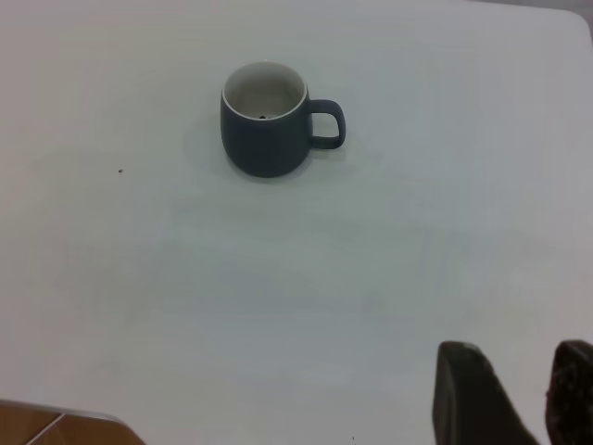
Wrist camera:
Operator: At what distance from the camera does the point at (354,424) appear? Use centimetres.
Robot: 45.7 cm
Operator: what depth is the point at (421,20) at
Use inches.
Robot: 28.1 in
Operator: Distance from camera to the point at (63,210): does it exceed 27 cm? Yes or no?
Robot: yes
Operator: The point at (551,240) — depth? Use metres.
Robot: 0.544 m
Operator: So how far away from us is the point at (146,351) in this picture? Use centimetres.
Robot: 49.1 cm
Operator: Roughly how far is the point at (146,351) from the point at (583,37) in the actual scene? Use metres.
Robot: 0.623 m
